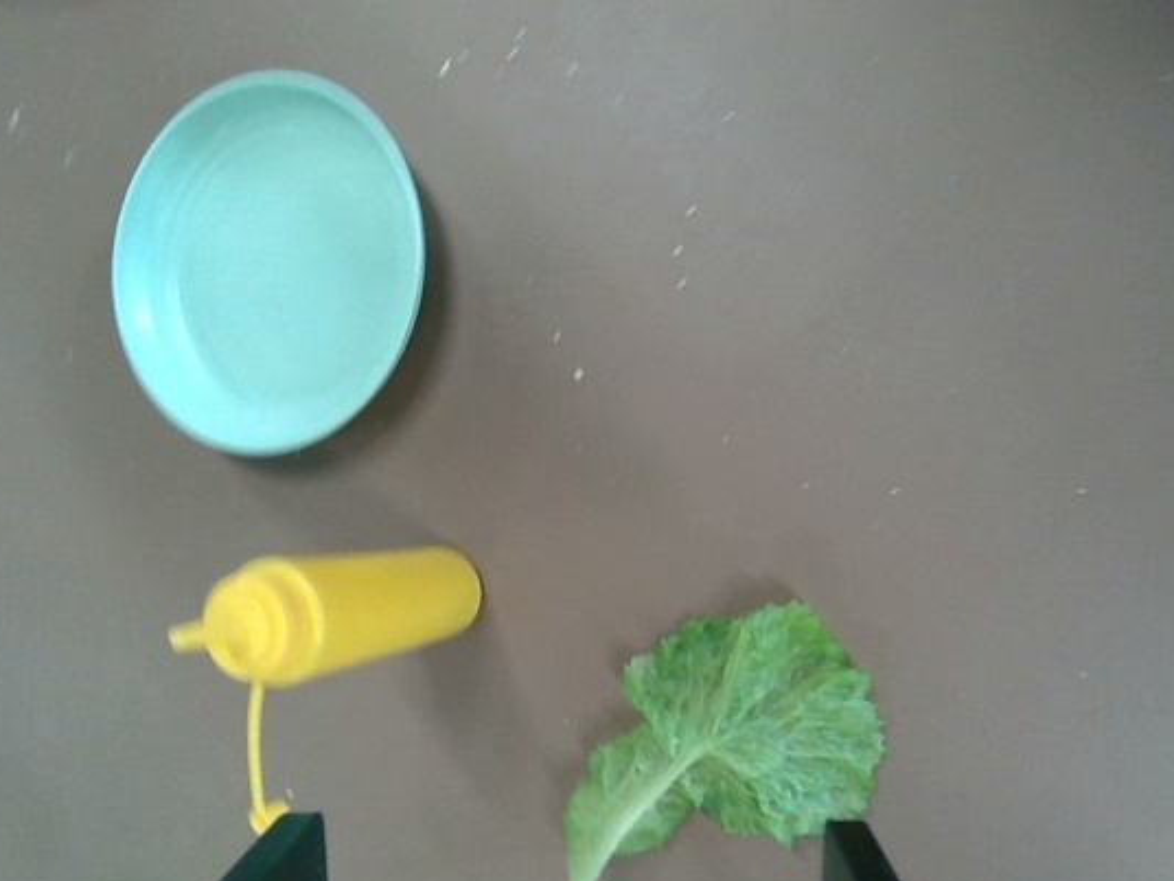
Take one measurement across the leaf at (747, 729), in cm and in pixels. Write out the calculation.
True span ≈ 13.7 cm
Opposite edges: (589, 771), (869, 698)
Span in the image = sqrt((869 - 589)^2 + (771 - 698)^2) = 289 px
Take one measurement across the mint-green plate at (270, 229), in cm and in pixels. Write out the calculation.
True span ≈ 20.1 cm
Opposite edges: (268, 71), (268, 454)
Span in the image = 454 - 71 = 383 px
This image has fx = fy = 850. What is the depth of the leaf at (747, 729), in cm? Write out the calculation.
Distance from the camera = focal length * true span / span in the image = 850 * 13.7 / 289 = 40.3 cm
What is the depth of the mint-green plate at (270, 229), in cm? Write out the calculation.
Distance from the camera = focal length * true span / span in the image = 850 * 20.1 / 383 = 44.6 cm
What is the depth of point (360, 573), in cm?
35.2
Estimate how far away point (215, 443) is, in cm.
46.1
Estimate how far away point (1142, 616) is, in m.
0.358
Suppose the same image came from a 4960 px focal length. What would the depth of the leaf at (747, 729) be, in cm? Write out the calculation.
Distance from the camera = focal length * true span / span in the image = 4960 * 13.7 / 289 = 235.1 cm
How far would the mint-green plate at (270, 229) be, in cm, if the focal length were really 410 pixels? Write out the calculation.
Distance from the camera = focal length * true span / span in the image = 410 * 20.1 / 383 = 21.5 cm
